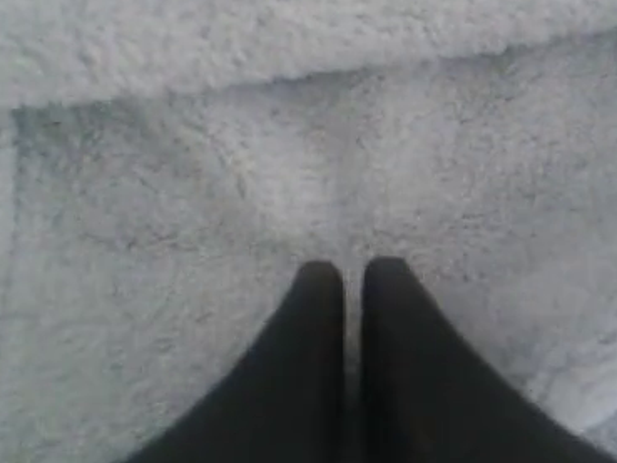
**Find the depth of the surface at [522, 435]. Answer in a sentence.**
Looking through the camera, the surface at [522, 435] is about 7.3 cm away.

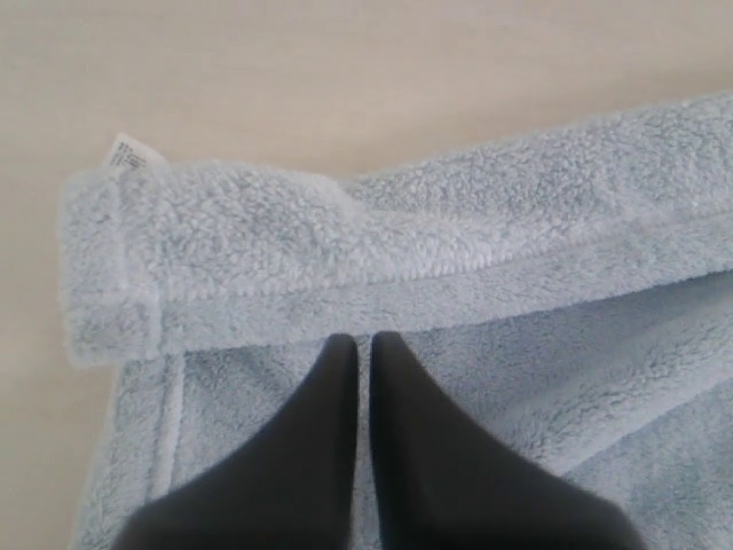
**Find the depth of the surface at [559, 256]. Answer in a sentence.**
Looking through the camera, the surface at [559, 256] is about 18.2 cm away.

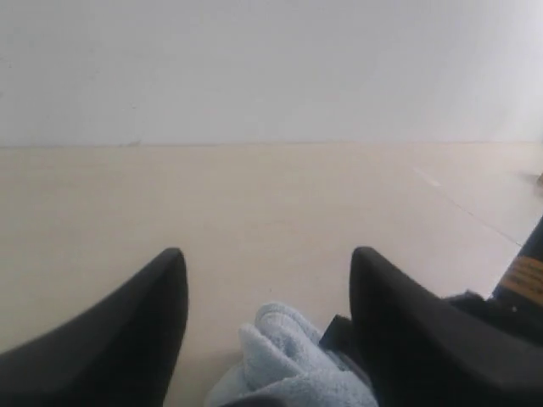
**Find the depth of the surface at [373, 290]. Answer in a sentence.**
Looking through the camera, the surface at [373, 290] is about 10.0 cm away.

